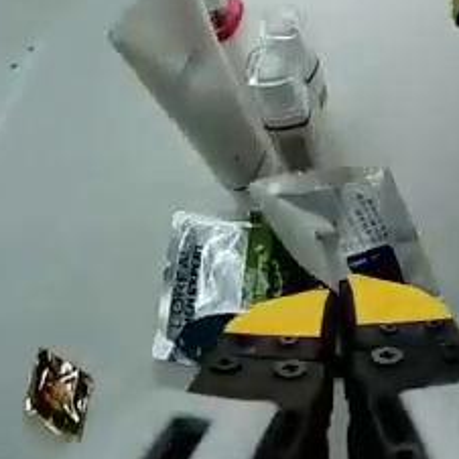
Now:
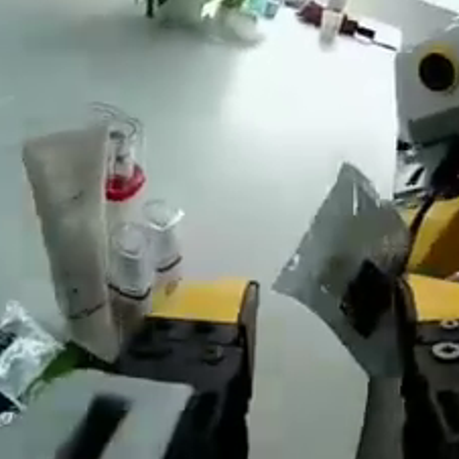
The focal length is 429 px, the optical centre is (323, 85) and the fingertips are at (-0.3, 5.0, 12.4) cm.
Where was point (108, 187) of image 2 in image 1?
[215, 28]
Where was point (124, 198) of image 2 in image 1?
[233, 30]
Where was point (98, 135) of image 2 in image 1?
out of view
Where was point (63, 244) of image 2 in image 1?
[202, 116]
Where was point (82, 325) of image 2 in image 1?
[253, 191]
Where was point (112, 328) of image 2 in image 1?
[285, 172]
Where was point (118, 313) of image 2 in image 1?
[285, 150]
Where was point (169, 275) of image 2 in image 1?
[316, 82]
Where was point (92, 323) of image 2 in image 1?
[263, 180]
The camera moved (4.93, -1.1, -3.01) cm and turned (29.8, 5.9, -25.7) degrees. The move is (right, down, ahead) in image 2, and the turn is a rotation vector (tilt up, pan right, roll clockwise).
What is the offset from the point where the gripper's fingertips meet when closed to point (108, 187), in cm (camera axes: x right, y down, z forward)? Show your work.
In image 1: (215, 28)
Lens distortion: too large to triangulate
Estimated depth ≈ 26.0 cm
Right of the camera ≈ -14.6 cm
Down from the camera ≈ 7.0 cm
From the fingertips = (right, down, depth) - fingertips = (-14.6, 7.0, 26.0) - (-0.3, 5.0, 12.4) = (-14.3, 2.0, 13.6) cm
Between the fingers? no
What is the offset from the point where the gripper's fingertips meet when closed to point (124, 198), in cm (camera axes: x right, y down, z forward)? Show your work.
In image 1: (233, 30)
Lens distortion: too large to triangulate
Estimated depth ≈ 26.5 cm
Right of the camera ≈ -13.6 cm
Down from the camera ≈ 7.7 cm
From the fingertips = (right, down, depth) - fingertips = (-13.6, 7.7, 26.5) - (-0.3, 5.0, 12.4) = (-13.3, 2.7, 14.1) cm
Between the fingers? no
